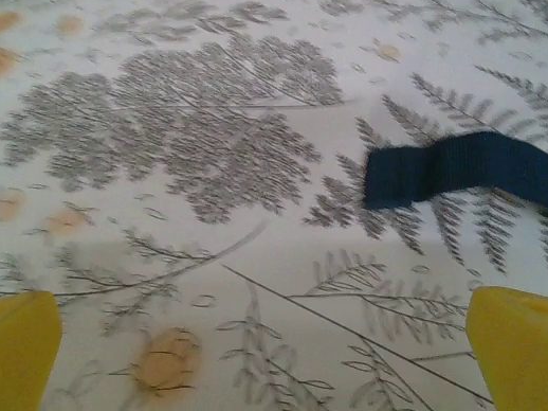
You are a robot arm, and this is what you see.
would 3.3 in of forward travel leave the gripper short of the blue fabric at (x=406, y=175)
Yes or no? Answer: no
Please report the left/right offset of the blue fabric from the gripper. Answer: right: 2.1 in
